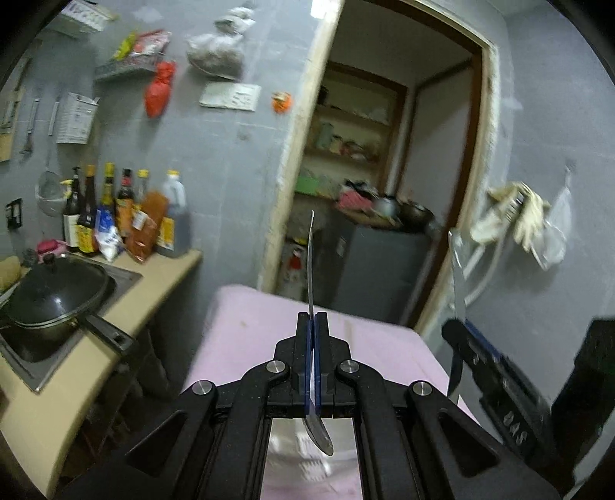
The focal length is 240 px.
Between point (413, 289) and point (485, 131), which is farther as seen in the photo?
point (413, 289)

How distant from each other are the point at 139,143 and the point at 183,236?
37.5 centimetres

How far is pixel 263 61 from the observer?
0.519m

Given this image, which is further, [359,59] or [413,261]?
[359,59]

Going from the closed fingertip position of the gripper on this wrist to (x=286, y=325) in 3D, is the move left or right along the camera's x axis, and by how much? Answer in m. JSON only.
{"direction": "left", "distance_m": 0.045}

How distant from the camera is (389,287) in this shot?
127.2cm

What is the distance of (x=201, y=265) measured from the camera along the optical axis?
73.9 centimetres

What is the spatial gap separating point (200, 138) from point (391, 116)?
1.781 metres

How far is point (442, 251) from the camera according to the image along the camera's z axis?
0.909 meters

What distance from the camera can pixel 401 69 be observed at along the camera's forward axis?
1.436 meters

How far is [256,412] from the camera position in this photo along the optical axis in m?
0.054

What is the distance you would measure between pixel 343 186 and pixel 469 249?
1279 mm

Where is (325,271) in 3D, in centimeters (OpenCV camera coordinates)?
(10.3, 7.6, 146.7)

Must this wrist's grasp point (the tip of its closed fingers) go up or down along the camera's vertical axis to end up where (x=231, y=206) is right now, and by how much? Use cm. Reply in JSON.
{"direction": "up", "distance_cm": 19.7}

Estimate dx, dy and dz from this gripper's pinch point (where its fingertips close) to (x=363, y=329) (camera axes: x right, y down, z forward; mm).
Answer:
(125, 126, 389)

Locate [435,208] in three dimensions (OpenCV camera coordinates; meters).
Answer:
(0.740, -0.297, 1.220)

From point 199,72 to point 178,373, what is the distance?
121.5cm

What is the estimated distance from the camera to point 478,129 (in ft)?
2.230

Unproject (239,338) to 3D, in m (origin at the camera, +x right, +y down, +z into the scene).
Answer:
(-0.124, 0.141, 0.394)

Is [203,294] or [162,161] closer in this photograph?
[162,161]

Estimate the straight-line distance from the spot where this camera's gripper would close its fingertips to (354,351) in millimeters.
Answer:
353

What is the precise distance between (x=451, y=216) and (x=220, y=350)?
38.13 inches

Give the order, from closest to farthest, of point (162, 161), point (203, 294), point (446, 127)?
point (162, 161)
point (203, 294)
point (446, 127)

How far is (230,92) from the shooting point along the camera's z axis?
1.785 feet

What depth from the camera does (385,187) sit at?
1876 millimetres

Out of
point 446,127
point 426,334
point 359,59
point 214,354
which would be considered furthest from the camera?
point 359,59

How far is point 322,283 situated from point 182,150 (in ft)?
3.714
